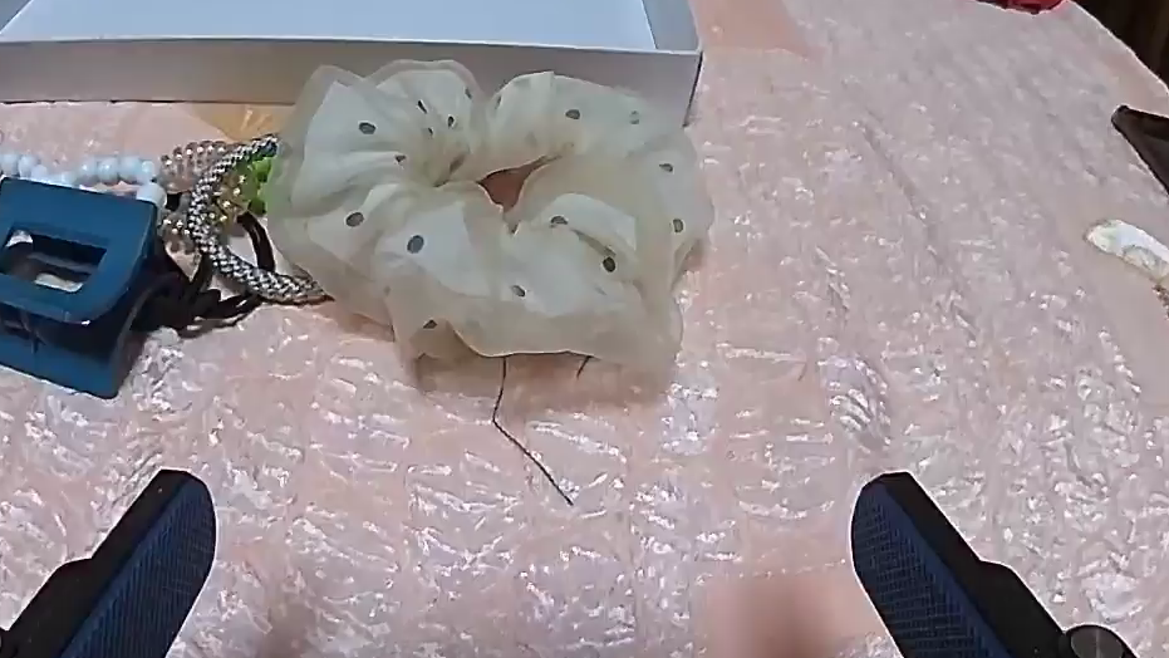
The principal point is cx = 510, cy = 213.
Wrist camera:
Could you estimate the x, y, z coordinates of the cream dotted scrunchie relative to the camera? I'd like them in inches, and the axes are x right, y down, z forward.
-1.4, -0.6, 7.7
